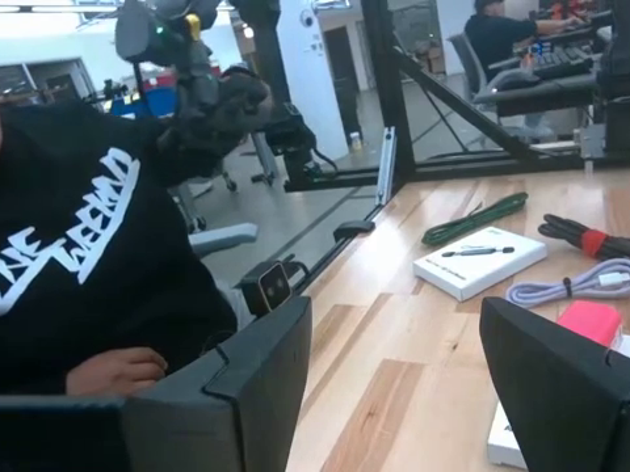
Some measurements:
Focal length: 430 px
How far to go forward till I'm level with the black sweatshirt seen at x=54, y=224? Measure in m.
Roughly 0.304 m.

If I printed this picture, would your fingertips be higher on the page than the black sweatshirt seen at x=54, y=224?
No.

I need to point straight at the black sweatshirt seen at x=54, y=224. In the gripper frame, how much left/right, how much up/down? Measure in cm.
To center the black sweatshirt seen at x=54, y=224 on the tool axis, the gripper moves 31.5 cm to the left and 8.0 cm down.

